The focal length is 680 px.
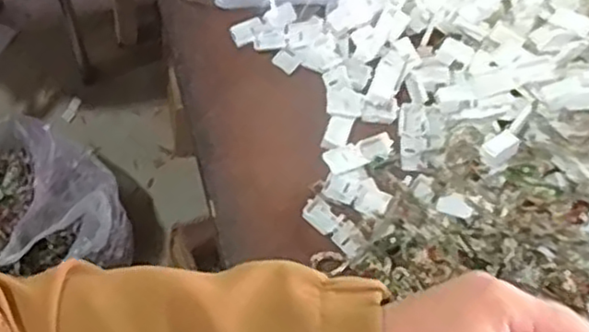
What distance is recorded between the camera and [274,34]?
1.869 ft

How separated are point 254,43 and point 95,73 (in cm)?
88.8

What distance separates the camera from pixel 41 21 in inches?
55.47

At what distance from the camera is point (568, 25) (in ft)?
1.85

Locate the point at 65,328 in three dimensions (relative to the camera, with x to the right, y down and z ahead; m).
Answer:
(-0.120, 0.086, 0.339)

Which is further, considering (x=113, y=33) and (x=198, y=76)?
(x=113, y=33)

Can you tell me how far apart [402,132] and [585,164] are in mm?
129

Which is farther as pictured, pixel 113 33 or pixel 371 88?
pixel 113 33

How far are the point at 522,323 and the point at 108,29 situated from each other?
1257mm

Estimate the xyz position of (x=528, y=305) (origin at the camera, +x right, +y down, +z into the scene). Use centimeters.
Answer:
(10.3, 6.3, 32.7)

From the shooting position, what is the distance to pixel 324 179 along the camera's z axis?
0.52m

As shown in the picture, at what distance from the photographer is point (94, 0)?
1374 mm

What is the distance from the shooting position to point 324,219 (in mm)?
509

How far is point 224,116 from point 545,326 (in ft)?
0.96

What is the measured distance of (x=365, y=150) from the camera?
53.7 centimetres

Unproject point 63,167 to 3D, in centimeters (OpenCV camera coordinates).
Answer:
(-37.7, 0.2, 105.6)

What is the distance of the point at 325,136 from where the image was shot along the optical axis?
0.53 meters

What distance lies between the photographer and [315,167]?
1.708 feet

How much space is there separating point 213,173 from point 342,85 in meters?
0.13

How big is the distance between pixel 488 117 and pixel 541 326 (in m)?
0.25
